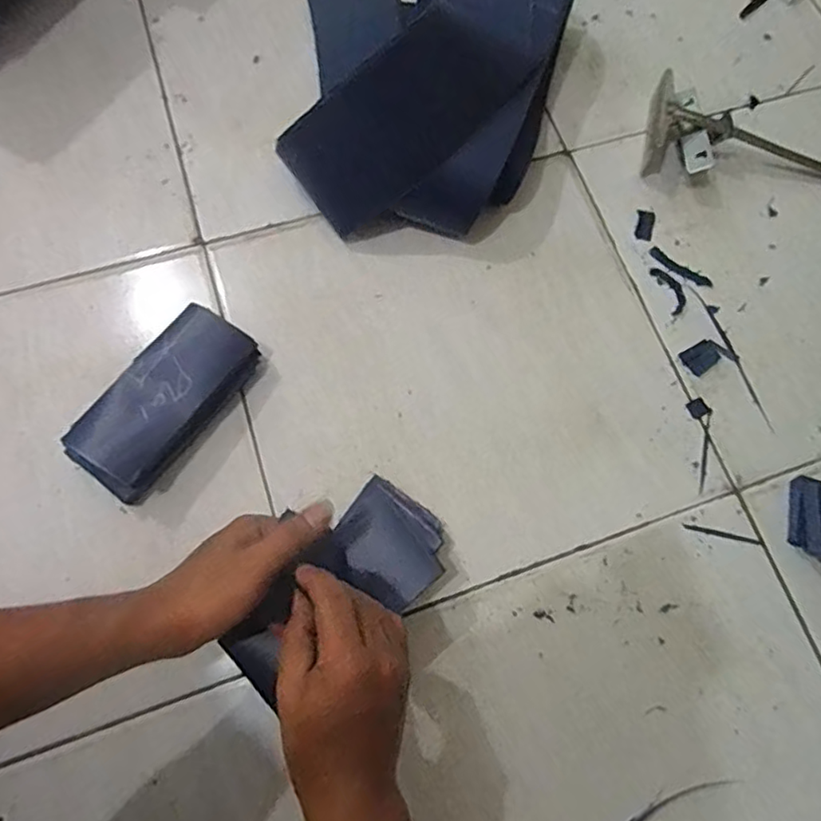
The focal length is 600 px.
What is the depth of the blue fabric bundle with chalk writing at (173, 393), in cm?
52.5
